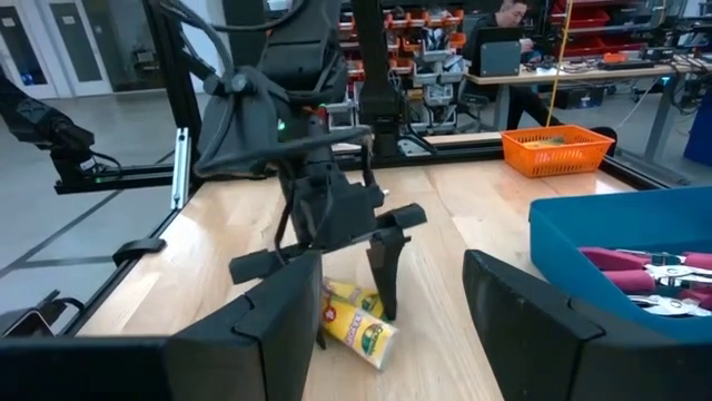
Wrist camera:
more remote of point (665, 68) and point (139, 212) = point (139, 212)
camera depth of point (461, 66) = 6.9 ft
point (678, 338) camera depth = 0.8 ft
